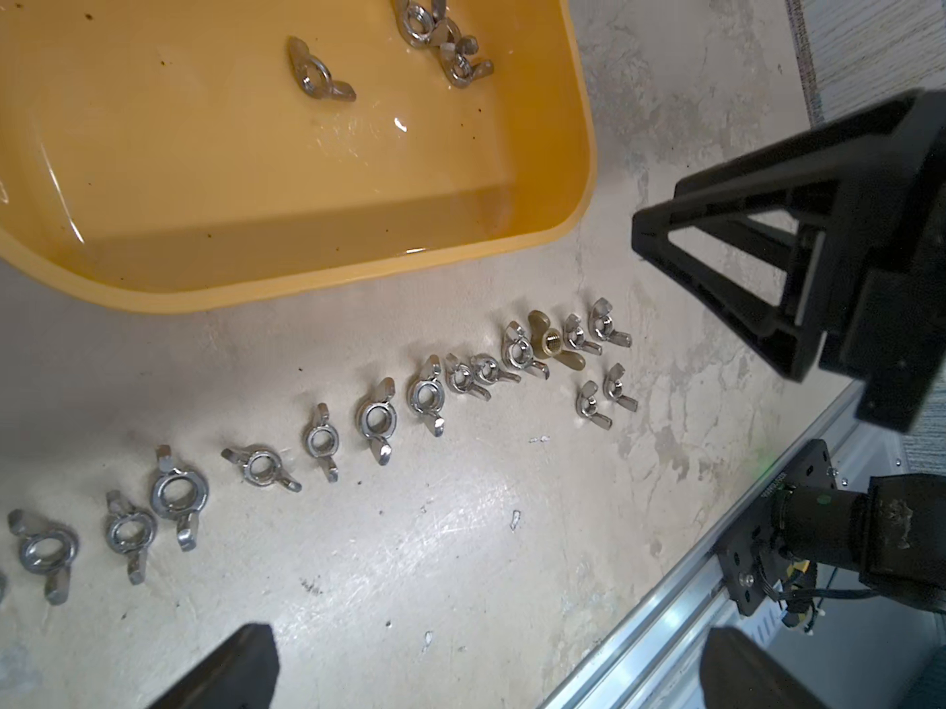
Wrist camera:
the shallow yellow-orange plastic storage box seen at (x=122, y=138) along-axis offset from the fingertips (mm): 144
the shallow yellow-orange plastic storage box seen at (x=122, y=138) left-right offset from the jaws (mm): left by 151
Wrist camera up/down from the gripper axis toward the shallow yellow-orange plastic storage box seen at (x=122, y=138): up
